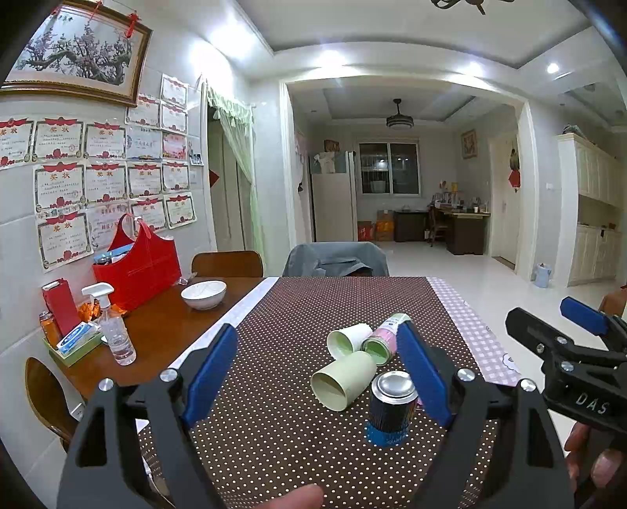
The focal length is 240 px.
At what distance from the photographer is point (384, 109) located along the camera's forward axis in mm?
3706

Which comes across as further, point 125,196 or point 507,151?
point 507,151

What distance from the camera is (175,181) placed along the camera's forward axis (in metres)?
1.245

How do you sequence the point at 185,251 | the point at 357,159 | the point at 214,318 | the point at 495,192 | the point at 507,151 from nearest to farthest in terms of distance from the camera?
the point at 214,318 < the point at 185,251 < the point at 507,151 < the point at 495,192 < the point at 357,159

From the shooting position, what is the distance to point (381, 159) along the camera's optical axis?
15.658 ft

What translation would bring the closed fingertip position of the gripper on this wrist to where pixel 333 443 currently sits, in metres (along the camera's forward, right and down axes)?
(0.153, 0.027, 0.235)

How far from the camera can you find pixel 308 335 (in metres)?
0.583

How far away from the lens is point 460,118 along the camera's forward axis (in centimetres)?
331.1

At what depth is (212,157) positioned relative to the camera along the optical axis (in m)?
2.260

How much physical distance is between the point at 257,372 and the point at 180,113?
1610 mm

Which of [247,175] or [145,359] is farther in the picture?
[247,175]

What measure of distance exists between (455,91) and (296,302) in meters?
3.147

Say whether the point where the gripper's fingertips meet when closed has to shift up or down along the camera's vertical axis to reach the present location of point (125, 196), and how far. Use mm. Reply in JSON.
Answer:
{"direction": "up", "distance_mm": 352}

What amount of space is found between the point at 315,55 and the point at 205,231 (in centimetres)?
207.4

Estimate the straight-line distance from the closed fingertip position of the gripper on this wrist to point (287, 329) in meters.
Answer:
0.514

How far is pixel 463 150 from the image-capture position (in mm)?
3887

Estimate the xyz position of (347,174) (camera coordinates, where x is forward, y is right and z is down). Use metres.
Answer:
(3.828, 0.540, -1.475)

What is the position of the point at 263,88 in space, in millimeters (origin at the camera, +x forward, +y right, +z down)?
(2188, -600, -1991)

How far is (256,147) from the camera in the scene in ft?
7.820

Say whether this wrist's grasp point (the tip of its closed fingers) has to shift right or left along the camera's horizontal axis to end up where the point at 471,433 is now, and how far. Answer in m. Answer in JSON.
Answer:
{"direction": "right", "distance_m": 0.045}

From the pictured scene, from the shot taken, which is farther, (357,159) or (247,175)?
(357,159)

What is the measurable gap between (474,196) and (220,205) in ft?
14.166

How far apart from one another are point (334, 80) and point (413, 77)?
0.908 meters

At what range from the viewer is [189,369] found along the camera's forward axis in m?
0.080

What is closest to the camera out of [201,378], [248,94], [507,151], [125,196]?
[201,378]

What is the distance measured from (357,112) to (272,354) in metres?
4.695

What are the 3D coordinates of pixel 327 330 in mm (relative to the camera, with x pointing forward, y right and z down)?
(603, 32, 176)
